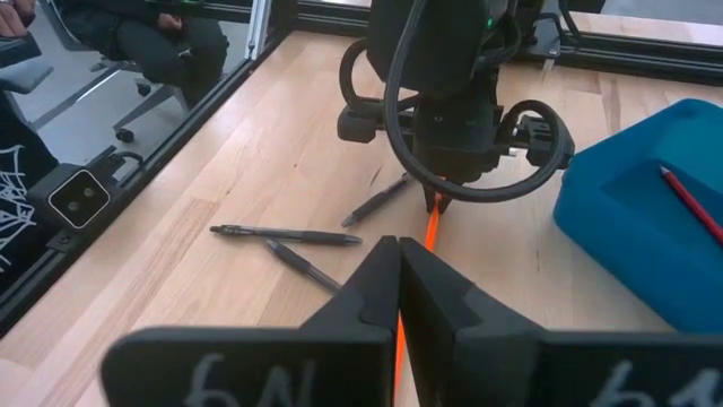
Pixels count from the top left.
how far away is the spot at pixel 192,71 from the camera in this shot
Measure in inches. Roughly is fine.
approximately 56 inches
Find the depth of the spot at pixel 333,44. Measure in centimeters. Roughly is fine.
approximately 58 centimeters
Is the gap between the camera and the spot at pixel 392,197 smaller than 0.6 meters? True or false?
true
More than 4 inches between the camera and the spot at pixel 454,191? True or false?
true
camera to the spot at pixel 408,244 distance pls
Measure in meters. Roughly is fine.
approximately 0.10 meters
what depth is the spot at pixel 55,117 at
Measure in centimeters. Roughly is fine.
approximately 193 centimeters
